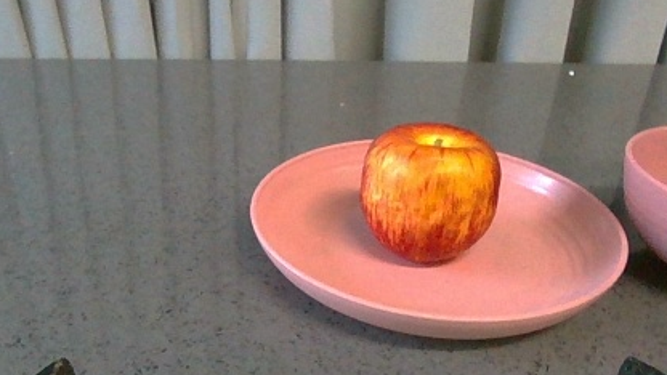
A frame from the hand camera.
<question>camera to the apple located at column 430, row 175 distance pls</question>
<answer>Maybe 11.9 inches.</answer>
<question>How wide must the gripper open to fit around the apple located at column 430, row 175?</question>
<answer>My estimate is 2.7 inches.</answer>
